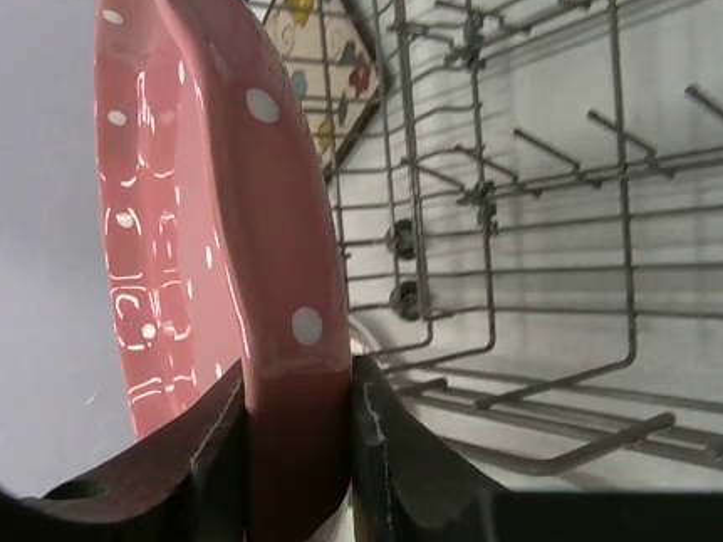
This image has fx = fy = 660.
<question>Need the closer of the point at column 631, row 113 and the point at column 239, row 314 to the camera.</question>
<answer>point at column 239, row 314</answer>
<question>Where along the depth axis is the point at column 302, row 386, counting from the camera? Use cm. Leave out the unit.</question>
<answer>11.4</answer>
<question>Give an estimate of the distance between the point at column 260, row 247 and the point at column 121, row 41. Use cm. Leave out the unit.</question>
<answer>13.4</answer>
<question>Quick one: depth of the point at column 698, row 190? Use cm. Leave out the unit.</question>
<answer>37.0</answer>
<question>Which is nearer to the camera, would you say: the point at column 260, row 247 or the point at column 455, row 383?</question>
<answer>point at column 260, row 247</answer>
<question>the depth at the point at column 121, row 41? Use cm. Leave out the unit.</question>
<answer>21.0</answer>
<question>How far is the point at column 698, row 190 away from the point at column 455, row 383? Use cm. Leave out the unit.</question>
<answer>25.2</answer>
